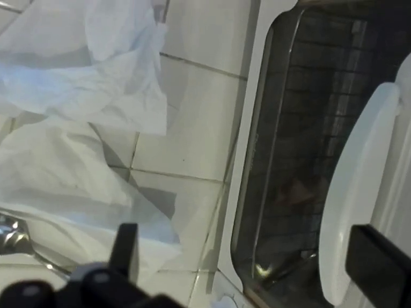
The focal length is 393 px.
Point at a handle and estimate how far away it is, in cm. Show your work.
Position in the image: (350, 198)
Edges: (323, 292), (385, 83)
Size in the image = sqrt((385 - 323)**2 + (292 - 83)**2) = 218 px
Real size ~ 14.0 cm
Depth = focal length * real size / size in the image = 393 * 14.0 / 218 = 25.2 cm
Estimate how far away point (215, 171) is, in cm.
43.0
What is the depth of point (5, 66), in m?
0.307
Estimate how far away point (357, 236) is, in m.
0.155
